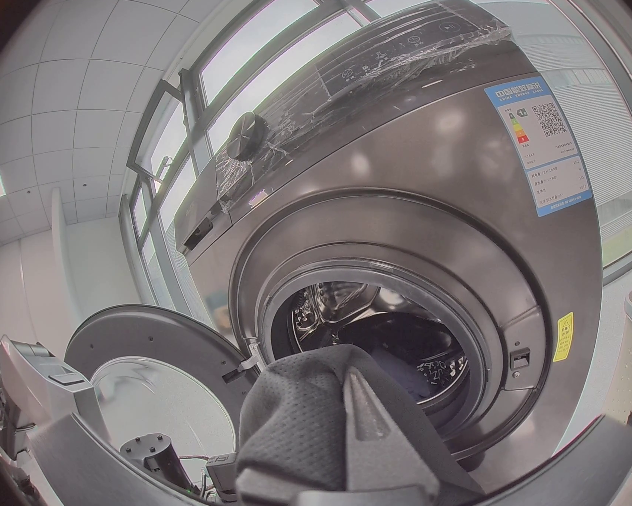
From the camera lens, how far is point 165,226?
215.2 cm

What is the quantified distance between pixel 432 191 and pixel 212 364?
37.6 cm

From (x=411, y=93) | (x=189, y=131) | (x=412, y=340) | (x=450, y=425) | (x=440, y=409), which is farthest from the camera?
(x=189, y=131)

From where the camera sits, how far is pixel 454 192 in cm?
12.3

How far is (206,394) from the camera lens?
0.256m

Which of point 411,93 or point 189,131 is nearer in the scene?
point 411,93

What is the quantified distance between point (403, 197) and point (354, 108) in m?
0.088

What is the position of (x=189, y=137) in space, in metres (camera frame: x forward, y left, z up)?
(1.345, 1.081, 0.975)

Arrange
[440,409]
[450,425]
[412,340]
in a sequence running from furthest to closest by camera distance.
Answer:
[412,340] > [440,409] > [450,425]

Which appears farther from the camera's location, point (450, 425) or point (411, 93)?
point (450, 425)

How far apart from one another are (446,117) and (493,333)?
7.54 inches

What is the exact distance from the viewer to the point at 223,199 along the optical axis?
24.5 cm

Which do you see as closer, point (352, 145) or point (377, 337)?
point (352, 145)

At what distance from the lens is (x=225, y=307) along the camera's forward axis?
1.062ft

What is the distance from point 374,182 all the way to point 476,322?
0.510 feet

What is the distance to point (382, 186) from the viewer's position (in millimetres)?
151

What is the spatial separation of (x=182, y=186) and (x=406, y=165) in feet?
7.312

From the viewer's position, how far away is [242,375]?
285 millimetres

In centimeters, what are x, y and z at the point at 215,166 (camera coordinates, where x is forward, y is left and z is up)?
(25.7, 14.8, 12.7)

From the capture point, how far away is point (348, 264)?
0.612 feet

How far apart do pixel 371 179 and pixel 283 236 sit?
12.0 cm

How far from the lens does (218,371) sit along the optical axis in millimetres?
272

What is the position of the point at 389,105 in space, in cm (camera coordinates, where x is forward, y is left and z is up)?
(13.0, -5.7, 12.2)
